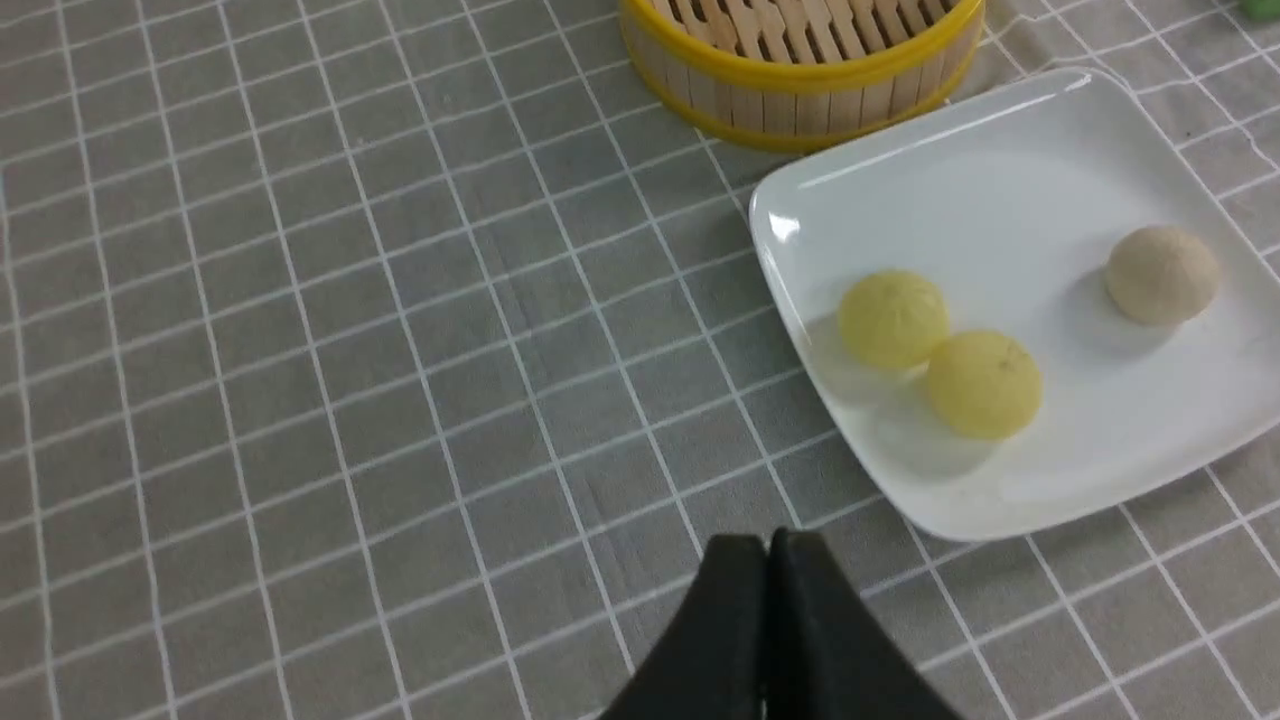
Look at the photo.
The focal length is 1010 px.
- estimated depth of the plate near [1009, 171]: 55.7 cm
- the beige bun near [1162, 274] distance to camera: 48.4 cm
- the plate near [1009, 171] distance from the yellow bun near [891, 319]: 13.9 cm
- the yellow bun near [891, 319] grip opening: 5.1 cm
